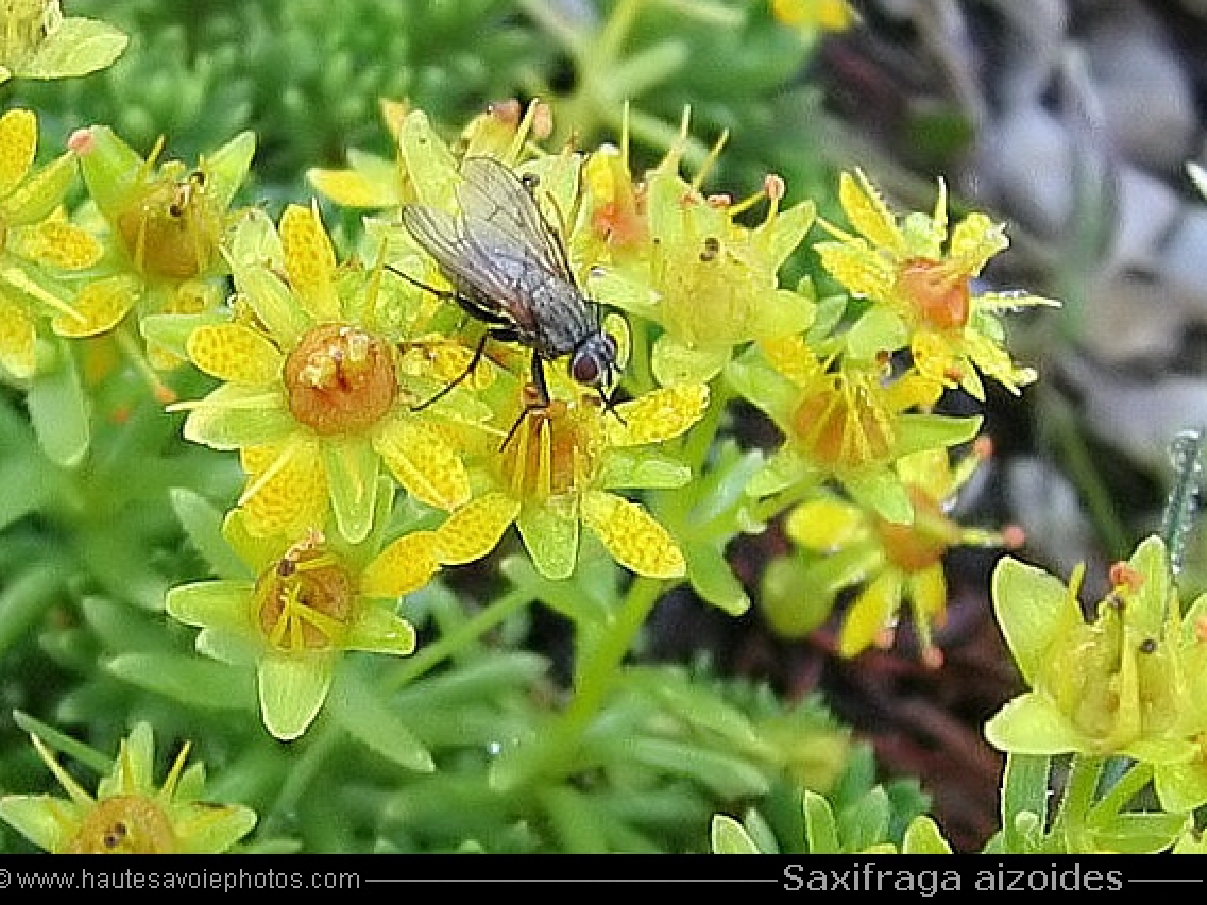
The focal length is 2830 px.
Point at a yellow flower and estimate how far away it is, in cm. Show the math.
Location: (311, 387)
Edge pixels: (247, 217), (366, 532)
Size in the image = √((366 - 247)² + (532 - 217)²) = 337 px
Physical size ≈ 1.0 cm
Distance from the camera = focal length × physical size / size in the image = 2830 × 1.0 / 337 = 8.4 cm
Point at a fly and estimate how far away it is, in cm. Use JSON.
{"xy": [515, 277], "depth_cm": 8.6}
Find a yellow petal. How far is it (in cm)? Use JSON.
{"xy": [309, 260], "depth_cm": 8.7}
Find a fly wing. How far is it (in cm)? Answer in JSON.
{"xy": [470, 266], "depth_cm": 8.6}
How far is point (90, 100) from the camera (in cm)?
12.6
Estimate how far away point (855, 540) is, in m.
0.12
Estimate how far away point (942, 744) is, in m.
0.13
